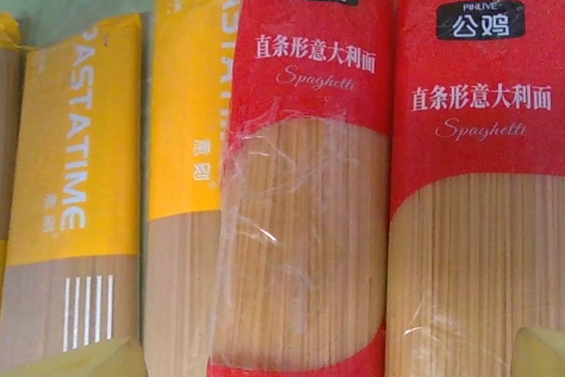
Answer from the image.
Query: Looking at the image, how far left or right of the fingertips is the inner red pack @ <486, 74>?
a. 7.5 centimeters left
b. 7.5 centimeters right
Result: b
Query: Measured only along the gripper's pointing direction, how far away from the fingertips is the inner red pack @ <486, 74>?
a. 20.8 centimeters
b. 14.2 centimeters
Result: b
